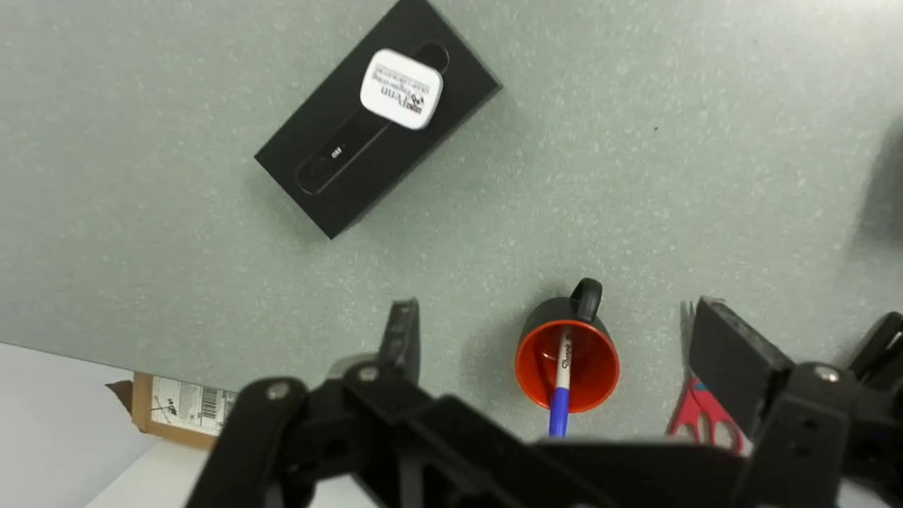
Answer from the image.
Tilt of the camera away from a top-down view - 19 degrees
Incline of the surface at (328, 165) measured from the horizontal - 4 degrees
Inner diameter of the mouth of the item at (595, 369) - 8.3 centimetres
